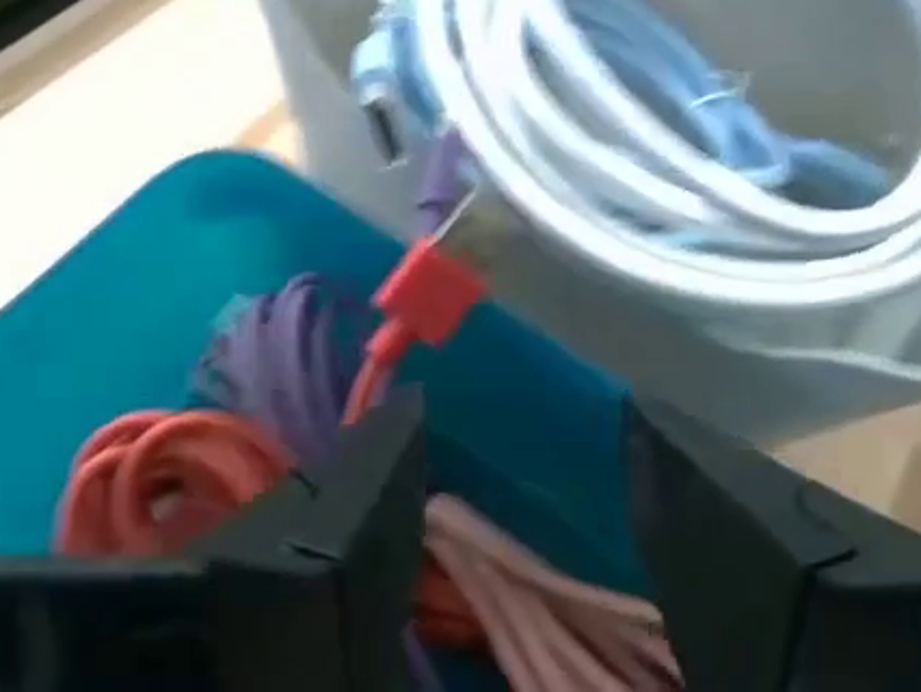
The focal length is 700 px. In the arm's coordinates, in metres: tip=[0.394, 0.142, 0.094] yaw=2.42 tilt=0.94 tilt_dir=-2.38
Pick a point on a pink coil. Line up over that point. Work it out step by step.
Pink coil: pixel (494, 561)
Going straight down, the gripper lands at: (485, 531)
Offset right in the picture ≈ 0.002 m
Offset up in the picture ≈ -0.006 m
Picture right, in the arm's axes = (cos(yaw), sin(yaw)) = (cos(2.42), sin(2.42)) = (-0.751, 0.661)
Picture up, in the arm's axes = (-sin(yaw), cos(yaw)) = (-0.661, -0.751)
Move = offset right × picture right + offset up × picture up = 0.002 × (-0.751, 0.661) + (-0.006) × (-0.661, -0.751) = (0.002, 0.006) m
Goal = tip + move = (0.394, 0.142) + (0.002, 0.006) = (0.396, 0.148) m
Length of the move = √(0.002² + 0.006²) = 0.006 m
Lined up before moving (within 0.02 m)? 0.006 < 0.02, so yes
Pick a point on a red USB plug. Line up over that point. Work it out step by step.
Red USB plug: pixel (426, 286)
Going straight down, the gripper lands at: (485, 531)
Offset right in the picture ≈ -0.016 m
Offset up in the picture ≈ 0.031 m
Picture right, in the arm's axes = (cos(yaw), sin(yaw)) = (cos(2.42), sin(2.42)) = (-0.751, 0.661)
Picture up, in the arm's axes = (-sin(yaw), cos(yaw)) = (-0.661, -0.751)
Move = offset right × picture right + offset up × picture up = -0.016 × (-0.751, 0.661) + 0.031 × (-0.661, -0.751) = (-0.008, -0.034) m
Goal = tip + move = (0.394, 0.142) + (-0.008, -0.034) = (0.386, 0.108) m
Length of the move = √((-0.008)² + (-0.034)²) = 0.035 m
Lined up before moving (within 0.02 m)? 0.035 ≥ 0.02, so no
